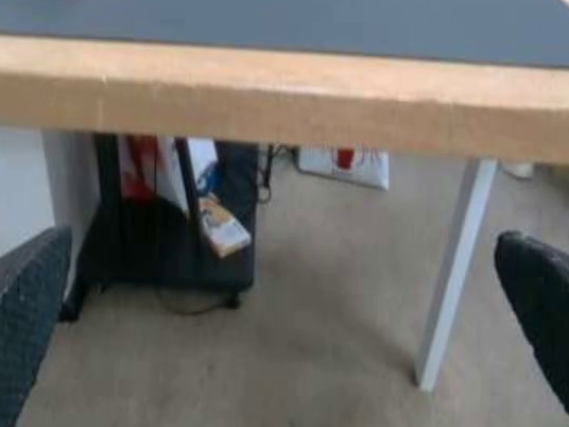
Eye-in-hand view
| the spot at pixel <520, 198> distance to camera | 68 inches. |
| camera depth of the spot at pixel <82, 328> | 45 inches. |
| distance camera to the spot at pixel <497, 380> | 46 inches. |
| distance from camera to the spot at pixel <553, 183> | 71 inches. |
